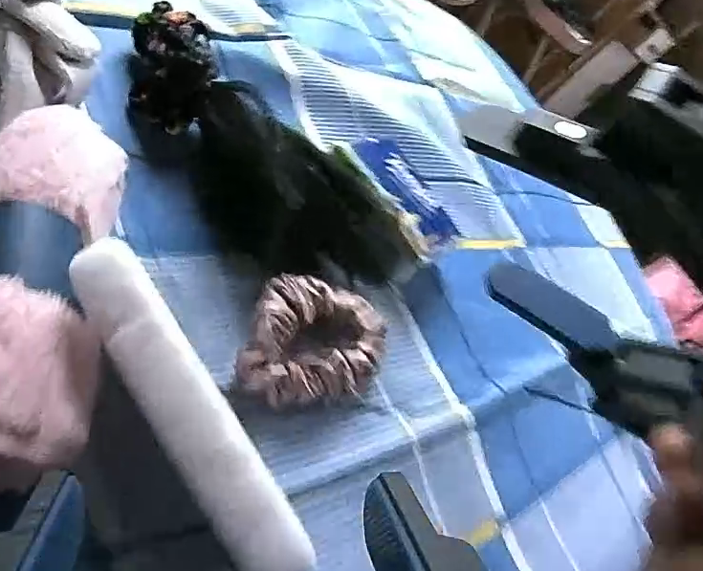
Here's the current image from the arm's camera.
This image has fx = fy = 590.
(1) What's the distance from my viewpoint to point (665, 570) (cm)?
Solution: 11.6 centimeters.
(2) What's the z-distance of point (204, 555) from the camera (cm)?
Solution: 16.2 centimeters.
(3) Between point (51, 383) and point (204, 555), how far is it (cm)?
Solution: 7.4 centimeters.
